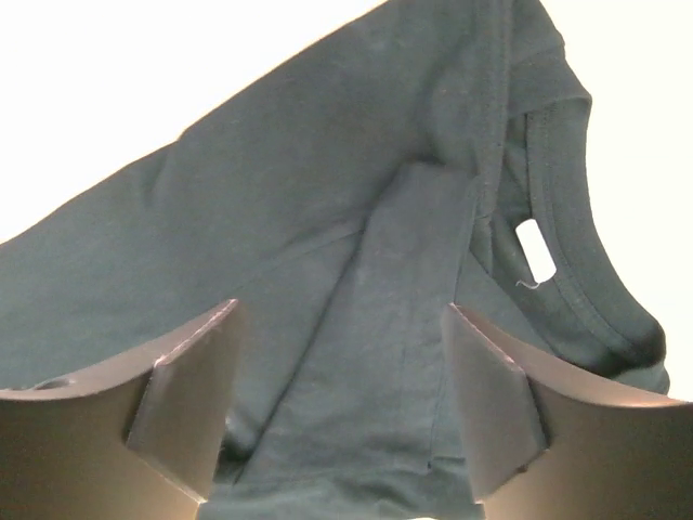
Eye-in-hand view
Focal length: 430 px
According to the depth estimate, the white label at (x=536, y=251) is 22 cm from the camera.
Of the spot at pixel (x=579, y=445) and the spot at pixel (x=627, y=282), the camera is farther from the spot at pixel (x=627, y=282).
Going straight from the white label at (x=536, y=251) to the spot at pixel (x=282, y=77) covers 16 cm.
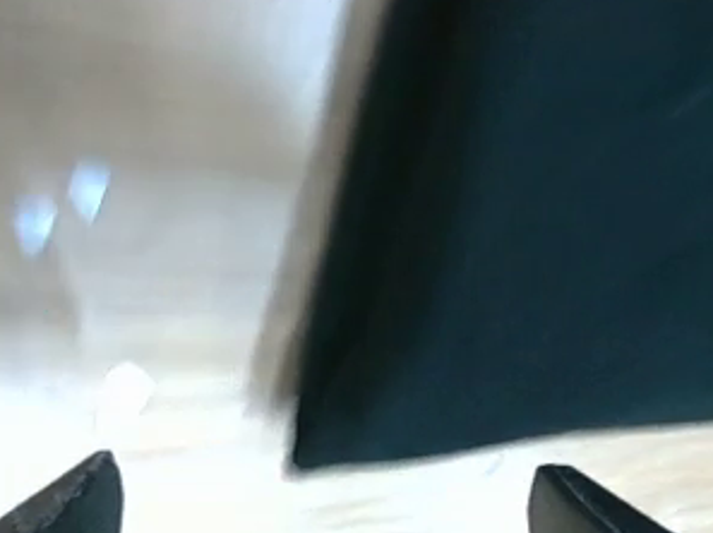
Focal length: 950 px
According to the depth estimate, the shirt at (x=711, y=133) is 18 cm from the camera.
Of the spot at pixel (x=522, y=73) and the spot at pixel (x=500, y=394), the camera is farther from the spot at pixel (x=500, y=394).
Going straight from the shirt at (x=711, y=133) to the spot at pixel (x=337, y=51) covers 8 cm.
